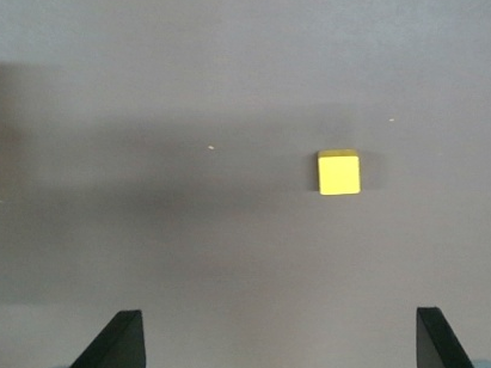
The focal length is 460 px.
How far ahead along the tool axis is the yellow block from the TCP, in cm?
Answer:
Looking down the gripper's axis, the fingertips are behind the yellow block by 42 cm.
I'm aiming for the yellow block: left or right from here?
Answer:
Horizontally, the yellow block is offset from the gripper to the right.
